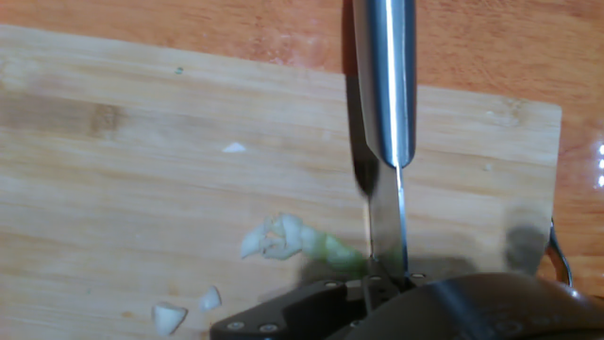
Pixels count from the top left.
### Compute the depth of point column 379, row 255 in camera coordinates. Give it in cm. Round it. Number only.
19

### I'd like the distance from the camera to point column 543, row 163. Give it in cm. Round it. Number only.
24

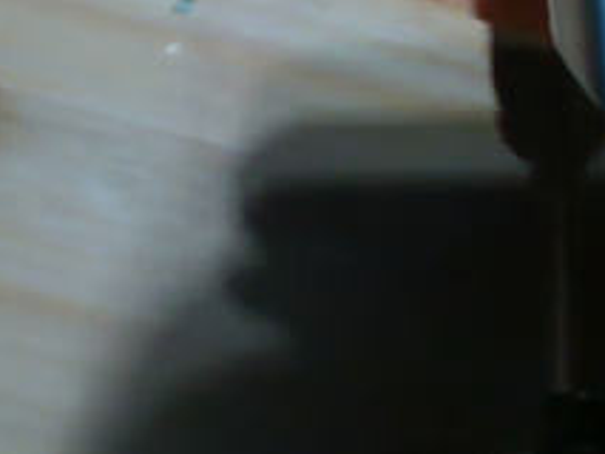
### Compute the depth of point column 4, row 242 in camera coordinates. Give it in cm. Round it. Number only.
24

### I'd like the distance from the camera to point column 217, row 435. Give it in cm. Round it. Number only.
25

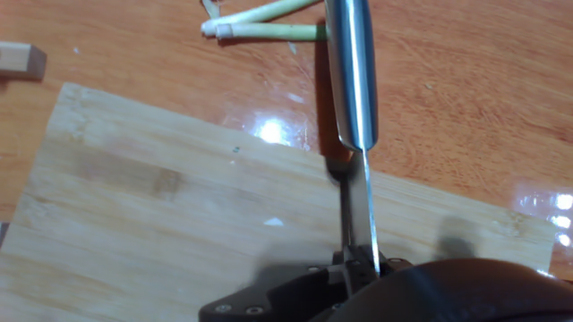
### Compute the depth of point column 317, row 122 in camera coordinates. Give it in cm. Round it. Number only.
28

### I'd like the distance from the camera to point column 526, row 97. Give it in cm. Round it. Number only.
30

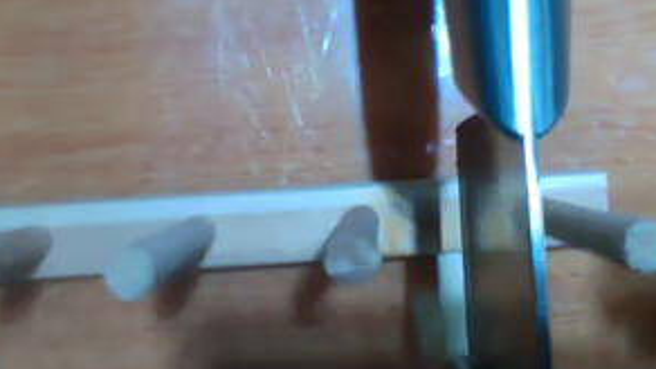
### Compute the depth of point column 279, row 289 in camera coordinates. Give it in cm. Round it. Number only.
28

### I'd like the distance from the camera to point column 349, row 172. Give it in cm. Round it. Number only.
28

